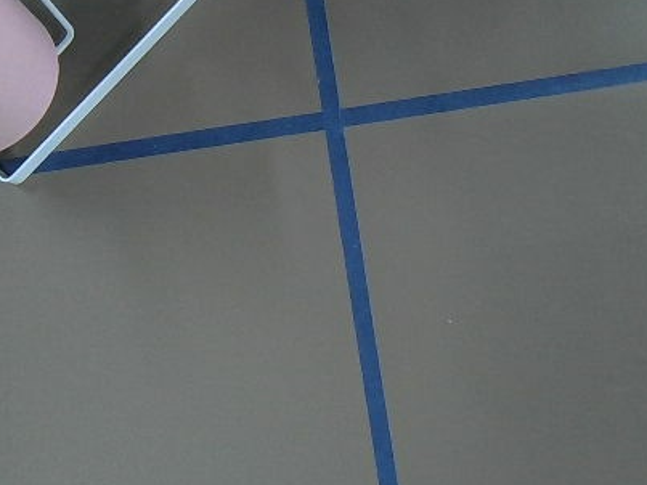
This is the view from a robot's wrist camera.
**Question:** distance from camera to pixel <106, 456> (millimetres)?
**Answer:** 394 millimetres

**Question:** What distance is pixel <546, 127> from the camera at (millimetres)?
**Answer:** 394 millimetres

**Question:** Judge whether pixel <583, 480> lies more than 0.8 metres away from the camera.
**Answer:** no

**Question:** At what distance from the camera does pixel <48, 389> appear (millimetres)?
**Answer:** 395 millimetres

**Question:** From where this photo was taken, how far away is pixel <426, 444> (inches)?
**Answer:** 15.5 inches

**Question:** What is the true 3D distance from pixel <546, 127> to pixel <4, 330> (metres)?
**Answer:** 0.306 metres

